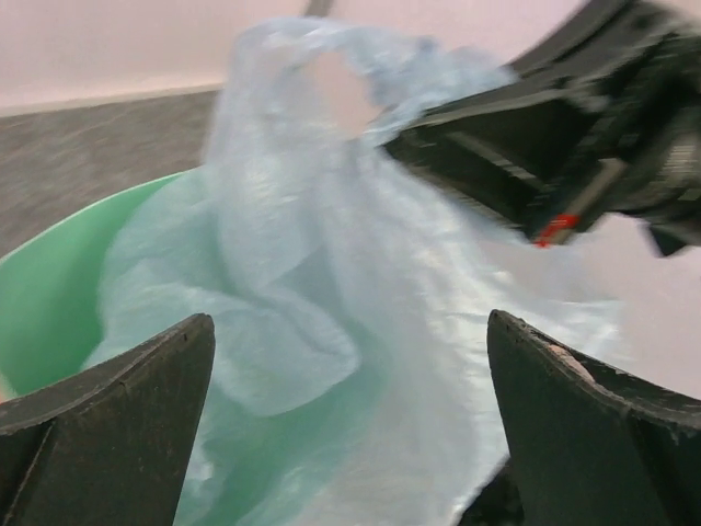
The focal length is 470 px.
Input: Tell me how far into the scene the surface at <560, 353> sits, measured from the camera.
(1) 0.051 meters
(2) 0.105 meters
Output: (2) 0.105 meters
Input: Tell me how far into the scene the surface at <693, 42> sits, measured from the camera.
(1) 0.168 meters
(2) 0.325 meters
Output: (1) 0.168 meters
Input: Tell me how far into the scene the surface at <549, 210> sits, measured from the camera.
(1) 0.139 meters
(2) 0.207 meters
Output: (2) 0.207 meters
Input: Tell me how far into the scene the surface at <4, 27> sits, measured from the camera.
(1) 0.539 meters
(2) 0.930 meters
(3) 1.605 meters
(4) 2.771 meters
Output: (1) 0.539 meters
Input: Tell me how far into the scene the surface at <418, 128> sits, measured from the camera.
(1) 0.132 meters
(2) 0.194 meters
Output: (2) 0.194 meters
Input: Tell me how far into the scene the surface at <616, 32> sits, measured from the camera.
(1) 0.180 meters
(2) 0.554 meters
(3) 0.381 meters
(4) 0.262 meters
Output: (1) 0.180 meters
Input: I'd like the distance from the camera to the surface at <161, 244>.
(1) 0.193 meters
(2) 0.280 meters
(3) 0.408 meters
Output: (2) 0.280 meters
